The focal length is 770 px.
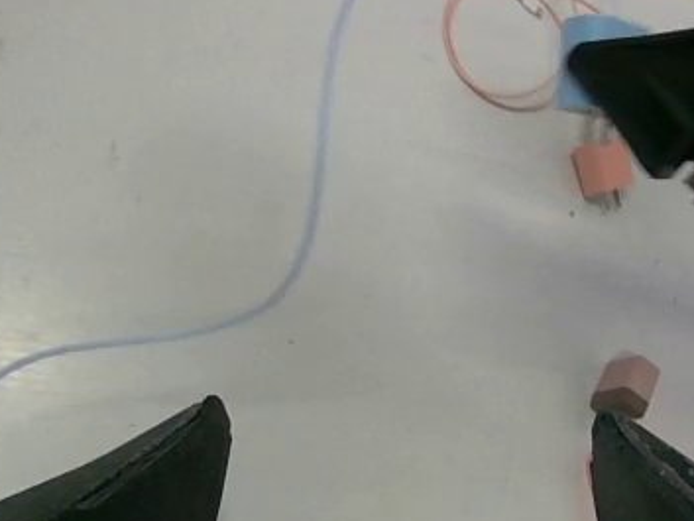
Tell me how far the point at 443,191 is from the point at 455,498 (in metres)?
0.228

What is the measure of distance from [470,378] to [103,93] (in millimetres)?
312

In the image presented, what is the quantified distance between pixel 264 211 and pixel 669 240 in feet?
1.180

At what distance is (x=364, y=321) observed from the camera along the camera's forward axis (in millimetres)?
539

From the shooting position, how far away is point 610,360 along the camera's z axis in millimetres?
602

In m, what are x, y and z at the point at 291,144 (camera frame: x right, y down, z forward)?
(-0.037, -0.080, 0.555)

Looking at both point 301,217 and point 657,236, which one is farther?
point 657,236

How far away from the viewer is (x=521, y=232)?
60.3cm

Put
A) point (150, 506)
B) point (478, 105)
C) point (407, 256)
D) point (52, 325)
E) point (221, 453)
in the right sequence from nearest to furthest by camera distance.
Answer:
point (150, 506) < point (221, 453) < point (52, 325) < point (407, 256) < point (478, 105)

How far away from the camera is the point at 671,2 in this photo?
0.729 m

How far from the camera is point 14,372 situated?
45.9cm

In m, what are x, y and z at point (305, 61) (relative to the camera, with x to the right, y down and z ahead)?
(-0.028, -0.141, 0.575)

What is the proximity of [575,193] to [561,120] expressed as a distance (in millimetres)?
64

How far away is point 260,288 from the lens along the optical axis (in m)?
0.520

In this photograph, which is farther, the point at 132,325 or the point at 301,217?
the point at 301,217

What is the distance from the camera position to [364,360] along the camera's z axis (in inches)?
20.93

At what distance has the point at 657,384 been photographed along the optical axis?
0.613m

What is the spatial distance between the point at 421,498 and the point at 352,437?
6.6 centimetres

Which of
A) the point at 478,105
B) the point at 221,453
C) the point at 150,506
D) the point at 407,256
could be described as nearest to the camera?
the point at 150,506

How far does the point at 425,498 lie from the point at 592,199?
0.950 ft

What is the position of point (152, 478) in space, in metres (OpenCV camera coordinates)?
(-0.028, 0.032, 0.112)

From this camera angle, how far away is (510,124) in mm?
625

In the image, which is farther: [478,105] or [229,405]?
[478,105]
